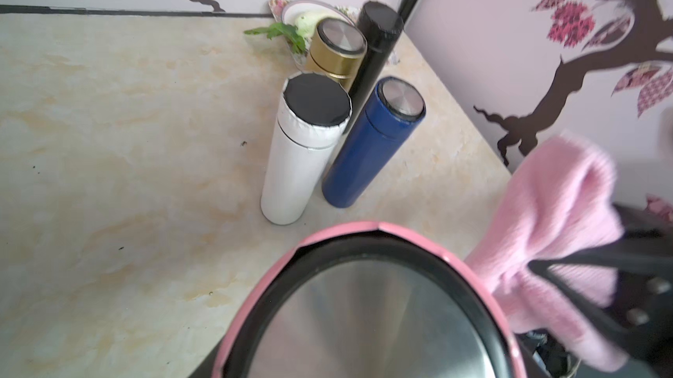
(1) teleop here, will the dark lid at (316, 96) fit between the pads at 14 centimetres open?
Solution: yes
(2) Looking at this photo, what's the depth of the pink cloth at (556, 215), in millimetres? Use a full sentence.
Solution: The pink cloth at (556, 215) lies at roughly 140 millimetres from the camera.
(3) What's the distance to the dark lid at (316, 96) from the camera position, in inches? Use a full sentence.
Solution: The dark lid at (316, 96) is at a depth of 9.2 inches.
